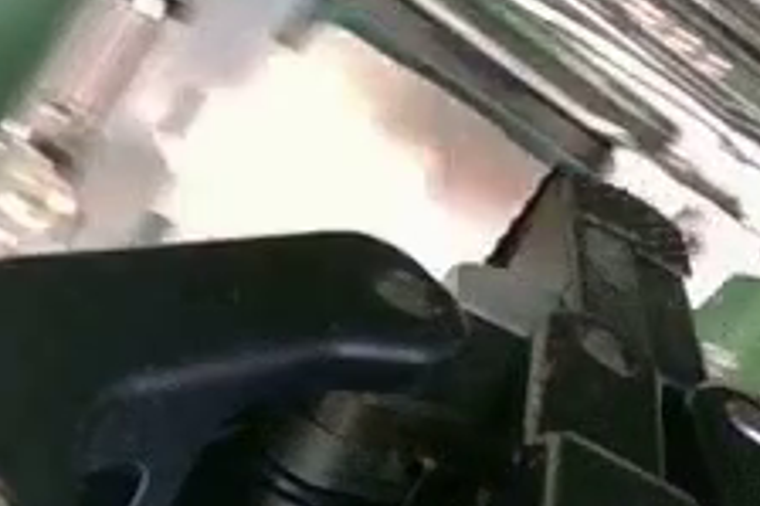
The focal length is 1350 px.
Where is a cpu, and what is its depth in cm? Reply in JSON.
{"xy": [344, 147], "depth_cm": 16.5}
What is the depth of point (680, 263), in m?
0.161
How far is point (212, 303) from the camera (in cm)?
10.1
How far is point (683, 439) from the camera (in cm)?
12.5
